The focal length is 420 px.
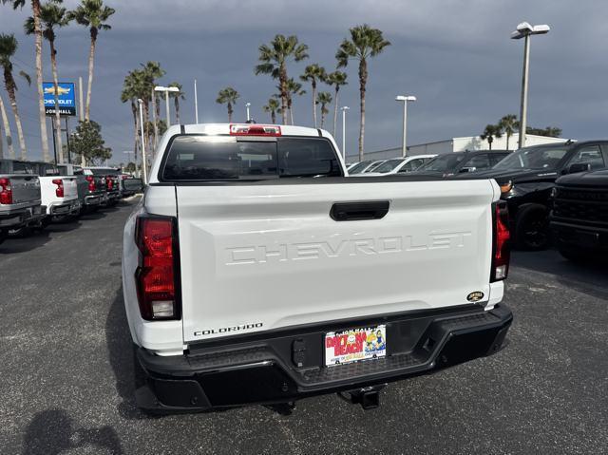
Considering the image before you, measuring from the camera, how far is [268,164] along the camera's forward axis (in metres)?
4.04

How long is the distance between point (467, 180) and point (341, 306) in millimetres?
1057

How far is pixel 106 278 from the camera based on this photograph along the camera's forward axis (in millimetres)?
6449

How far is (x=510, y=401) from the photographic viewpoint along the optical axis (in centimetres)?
295

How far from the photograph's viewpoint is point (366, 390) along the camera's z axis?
2.34 metres

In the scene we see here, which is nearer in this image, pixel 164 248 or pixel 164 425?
pixel 164 248

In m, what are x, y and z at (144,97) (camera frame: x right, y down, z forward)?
(-18.00, -14.72, 47.31)

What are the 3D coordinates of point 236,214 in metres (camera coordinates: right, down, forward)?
(-0.33, -0.06, 2.00)

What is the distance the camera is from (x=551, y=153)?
8305 mm

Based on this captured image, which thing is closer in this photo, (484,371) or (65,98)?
(484,371)

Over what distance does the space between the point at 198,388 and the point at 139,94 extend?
51298 millimetres

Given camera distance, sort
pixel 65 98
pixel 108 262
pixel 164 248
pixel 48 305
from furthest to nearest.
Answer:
pixel 65 98
pixel 108 262
pixel 48 305
pixel 164 248

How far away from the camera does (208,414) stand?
2834 mm

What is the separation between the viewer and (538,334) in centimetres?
407

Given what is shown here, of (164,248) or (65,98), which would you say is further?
(65,98)

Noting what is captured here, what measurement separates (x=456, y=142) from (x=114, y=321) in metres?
63.2

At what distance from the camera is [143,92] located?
152 ft

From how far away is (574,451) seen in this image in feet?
7.88

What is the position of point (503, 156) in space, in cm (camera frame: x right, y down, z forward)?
(597, -213, 1249)

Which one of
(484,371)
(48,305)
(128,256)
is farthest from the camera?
(48,305)

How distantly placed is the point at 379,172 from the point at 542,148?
9129mm

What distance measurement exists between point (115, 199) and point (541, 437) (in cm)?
1859

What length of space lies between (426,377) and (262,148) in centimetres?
246
